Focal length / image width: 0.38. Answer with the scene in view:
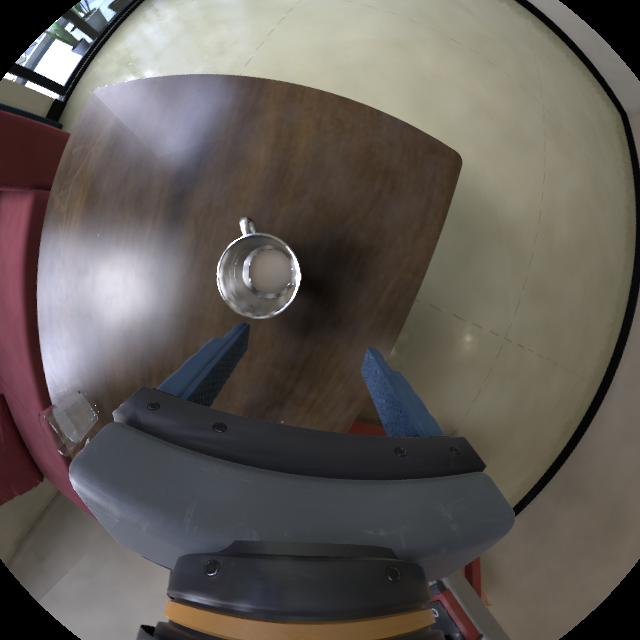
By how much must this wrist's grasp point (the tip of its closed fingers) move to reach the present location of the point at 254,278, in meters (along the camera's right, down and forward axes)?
(-0.050, -0.063, 0.010)

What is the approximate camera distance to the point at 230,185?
0.193 meters

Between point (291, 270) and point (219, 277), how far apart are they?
0.072 m

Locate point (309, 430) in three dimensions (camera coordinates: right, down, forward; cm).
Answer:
(-0.3, 3.6, 7.3)

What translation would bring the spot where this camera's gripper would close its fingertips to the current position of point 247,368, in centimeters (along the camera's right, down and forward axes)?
(-6.5, 2.6, 3.5)

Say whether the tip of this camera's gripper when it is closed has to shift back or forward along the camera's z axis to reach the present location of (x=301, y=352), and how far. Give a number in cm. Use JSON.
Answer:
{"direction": "forward", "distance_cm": 3.2}

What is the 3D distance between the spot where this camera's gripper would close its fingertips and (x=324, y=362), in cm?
4.3

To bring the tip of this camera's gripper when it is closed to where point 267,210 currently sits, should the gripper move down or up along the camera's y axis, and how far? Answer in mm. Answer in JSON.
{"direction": "up", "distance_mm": 125}

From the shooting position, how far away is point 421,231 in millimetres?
210

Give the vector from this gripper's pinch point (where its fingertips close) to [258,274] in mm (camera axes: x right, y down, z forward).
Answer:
(-46, -67, 9)

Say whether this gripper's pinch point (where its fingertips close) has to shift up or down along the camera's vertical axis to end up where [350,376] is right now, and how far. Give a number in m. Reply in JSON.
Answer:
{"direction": "down", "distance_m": 0.035}

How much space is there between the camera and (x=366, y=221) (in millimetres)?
207

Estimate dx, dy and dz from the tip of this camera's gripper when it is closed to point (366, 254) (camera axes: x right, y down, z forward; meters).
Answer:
(0.054, -0.086, 0.009)

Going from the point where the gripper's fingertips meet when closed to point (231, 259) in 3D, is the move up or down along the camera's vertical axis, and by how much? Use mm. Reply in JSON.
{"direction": "up", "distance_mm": 71}

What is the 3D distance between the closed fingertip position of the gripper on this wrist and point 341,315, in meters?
0.049

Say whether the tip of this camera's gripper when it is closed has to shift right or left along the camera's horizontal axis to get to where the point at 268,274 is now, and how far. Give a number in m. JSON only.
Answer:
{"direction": "left", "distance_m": 0.036}

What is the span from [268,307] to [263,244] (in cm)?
5.6

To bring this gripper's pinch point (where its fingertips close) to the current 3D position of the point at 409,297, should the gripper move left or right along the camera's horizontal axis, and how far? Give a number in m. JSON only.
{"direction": "right", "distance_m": 0.100}

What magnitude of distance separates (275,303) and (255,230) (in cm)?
6.4

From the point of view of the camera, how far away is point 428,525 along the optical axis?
0.129 feet
